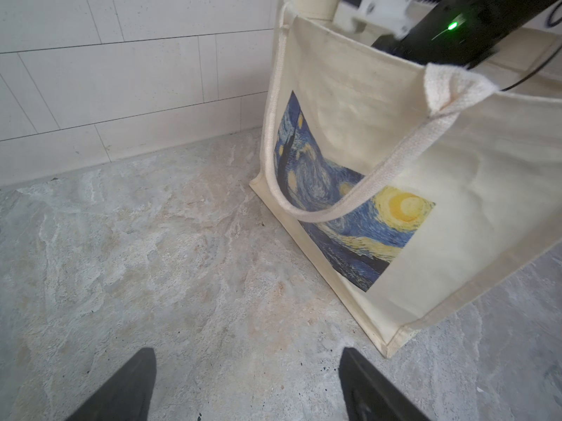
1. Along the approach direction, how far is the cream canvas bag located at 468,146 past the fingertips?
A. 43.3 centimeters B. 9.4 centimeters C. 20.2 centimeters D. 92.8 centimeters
B. 9.4 centimeters
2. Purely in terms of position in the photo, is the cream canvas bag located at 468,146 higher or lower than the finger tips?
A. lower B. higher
B. higher
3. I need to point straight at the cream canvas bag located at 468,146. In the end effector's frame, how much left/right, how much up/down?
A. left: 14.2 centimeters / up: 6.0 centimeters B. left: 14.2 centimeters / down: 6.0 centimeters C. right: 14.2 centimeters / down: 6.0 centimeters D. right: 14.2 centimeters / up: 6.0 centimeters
D. right: 14.2 centimeters / up: 6.0 centimeters
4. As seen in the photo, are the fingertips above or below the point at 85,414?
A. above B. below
A. above
